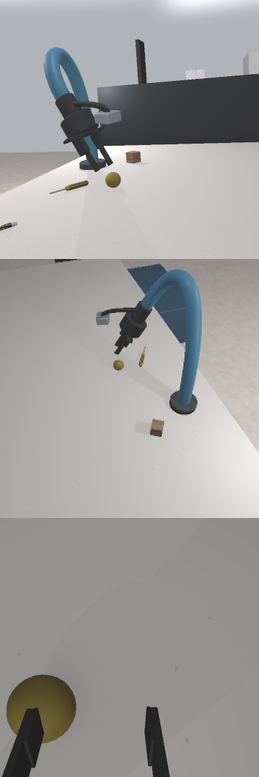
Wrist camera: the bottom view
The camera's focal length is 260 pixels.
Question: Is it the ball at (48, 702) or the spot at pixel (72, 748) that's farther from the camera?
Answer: The spot at pixel (72, 748) lies farther out.

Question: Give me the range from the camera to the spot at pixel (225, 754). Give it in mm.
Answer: 173 mm from the camera.

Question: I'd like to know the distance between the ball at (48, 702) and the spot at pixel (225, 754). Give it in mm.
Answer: Around 118 mm, point to point.

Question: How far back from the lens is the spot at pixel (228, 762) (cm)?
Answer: Close to 17.4 cm.

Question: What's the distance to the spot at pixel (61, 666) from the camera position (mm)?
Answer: Around 173 mm.

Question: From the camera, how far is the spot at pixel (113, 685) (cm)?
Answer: It's 17.3 cm away.

